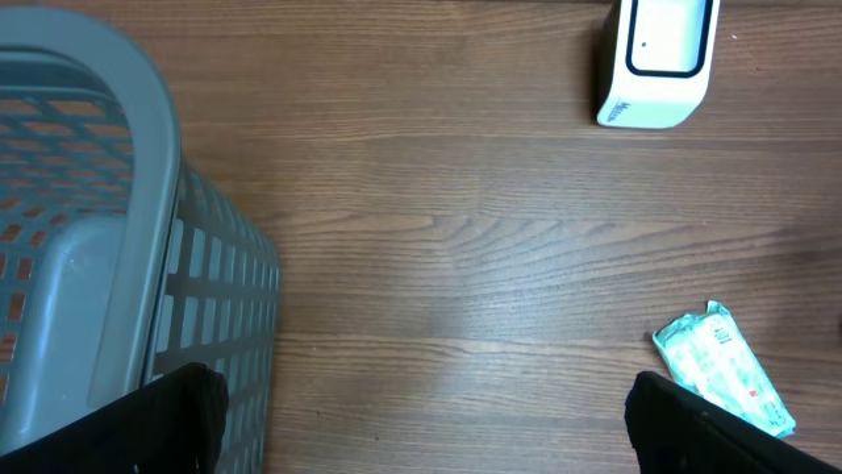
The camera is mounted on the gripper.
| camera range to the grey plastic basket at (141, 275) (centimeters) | 15 |
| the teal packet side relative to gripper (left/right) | right |
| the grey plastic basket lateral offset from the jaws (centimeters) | 10 left |
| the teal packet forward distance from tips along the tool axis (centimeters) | 24 |
